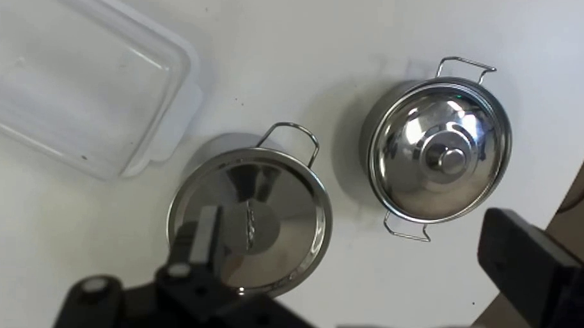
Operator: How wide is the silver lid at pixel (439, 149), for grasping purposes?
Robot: 101 mm
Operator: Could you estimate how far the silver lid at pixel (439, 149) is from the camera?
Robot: 305 mm
